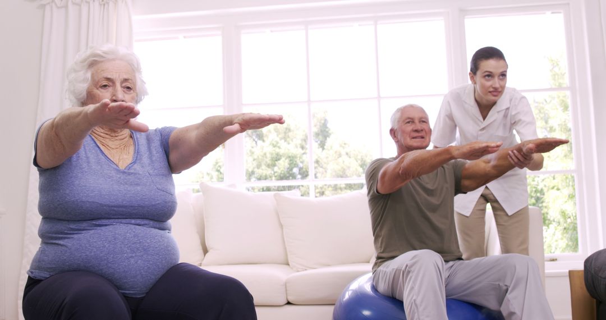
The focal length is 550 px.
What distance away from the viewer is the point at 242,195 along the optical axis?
3.40 m

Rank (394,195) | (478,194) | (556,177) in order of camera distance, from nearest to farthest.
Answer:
(394,195), (478,194), (556,177)

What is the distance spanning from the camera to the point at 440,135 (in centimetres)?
284

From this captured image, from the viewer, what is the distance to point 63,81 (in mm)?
3990

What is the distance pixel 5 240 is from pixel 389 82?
303 centimetres

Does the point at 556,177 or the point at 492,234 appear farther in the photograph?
the point at 556,177

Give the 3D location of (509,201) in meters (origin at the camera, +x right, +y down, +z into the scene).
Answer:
(1.00, 0.20, 2.65)

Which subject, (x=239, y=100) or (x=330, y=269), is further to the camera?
(x=239, y=100)

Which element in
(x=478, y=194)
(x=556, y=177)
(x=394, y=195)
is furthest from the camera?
(x=556, y=177)

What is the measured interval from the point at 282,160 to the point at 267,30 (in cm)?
100

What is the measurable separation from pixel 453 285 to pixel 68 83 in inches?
59.3

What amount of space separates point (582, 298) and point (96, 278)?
1.73 meters

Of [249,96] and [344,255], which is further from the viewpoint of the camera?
[249,96]

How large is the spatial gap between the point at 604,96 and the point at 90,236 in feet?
11.5

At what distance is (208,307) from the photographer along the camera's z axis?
1441 millimetres

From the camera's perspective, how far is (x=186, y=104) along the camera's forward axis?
13.7 feet

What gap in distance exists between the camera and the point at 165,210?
160 cm

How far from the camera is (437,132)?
285 cm

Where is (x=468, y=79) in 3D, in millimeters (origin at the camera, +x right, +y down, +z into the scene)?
(1171, -569, 3852)

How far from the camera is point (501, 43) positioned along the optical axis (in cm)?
395

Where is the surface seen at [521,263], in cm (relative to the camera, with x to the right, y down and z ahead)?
(75, 35, 186)

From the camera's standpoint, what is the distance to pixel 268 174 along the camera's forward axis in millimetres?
4035

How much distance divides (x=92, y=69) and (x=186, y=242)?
5.88 feet
